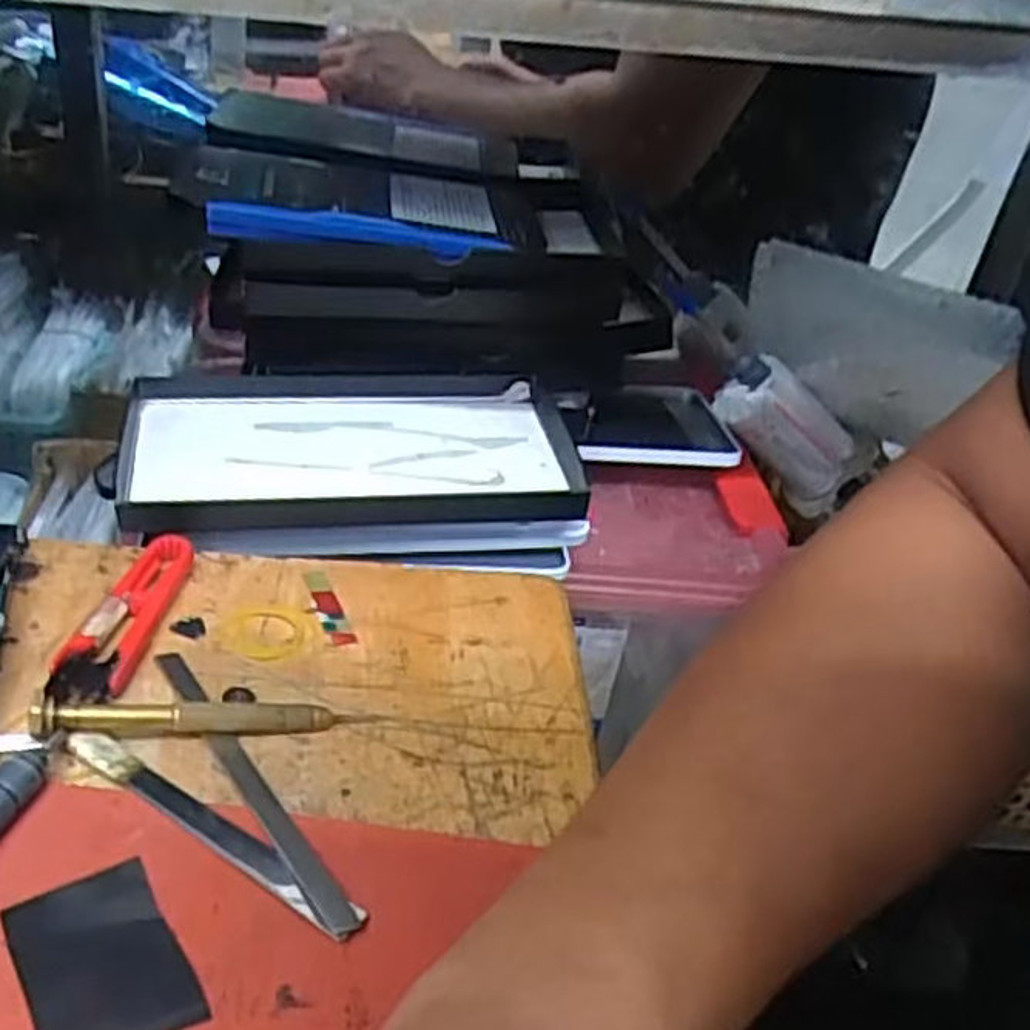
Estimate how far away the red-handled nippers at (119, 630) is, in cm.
36.6
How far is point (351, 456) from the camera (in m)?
0.454
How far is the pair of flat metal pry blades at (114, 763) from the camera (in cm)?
30.4
